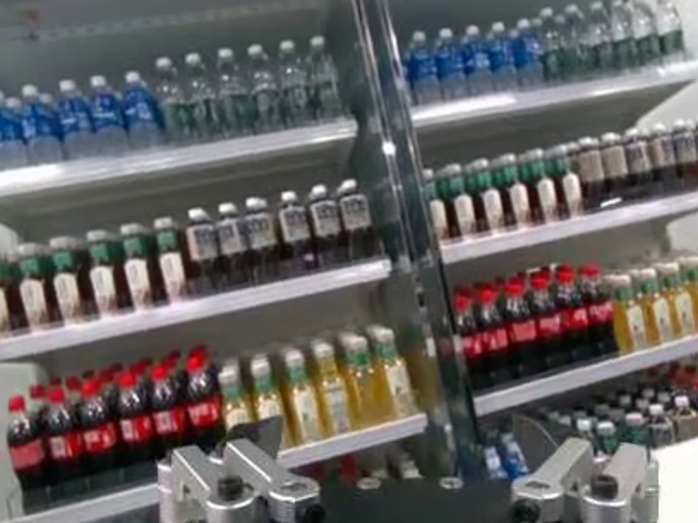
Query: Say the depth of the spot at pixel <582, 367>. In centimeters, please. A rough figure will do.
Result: Seen from the camera, the spot at pixel <582, 367> lies at a depth of 131 centimeters.
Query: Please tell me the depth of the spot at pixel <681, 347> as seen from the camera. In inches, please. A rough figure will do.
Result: From where the picture was taken, the spot at pixel <681, 347> is about 53 inches away.
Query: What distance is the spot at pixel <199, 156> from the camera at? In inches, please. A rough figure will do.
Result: In camera coordinates, the spot at pixel <199, 156> has a depth of 51 inches.
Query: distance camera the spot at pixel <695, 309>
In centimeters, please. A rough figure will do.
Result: The distance between the lens and the spot at pixel <695, 309> is 140 centimeters.
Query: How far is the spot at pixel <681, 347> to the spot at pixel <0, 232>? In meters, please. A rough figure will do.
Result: From the spot at pixel <681, 347> to the spot at pixel <0, 232> it is 1.68 meters.
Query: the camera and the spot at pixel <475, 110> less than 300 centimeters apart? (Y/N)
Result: Y.
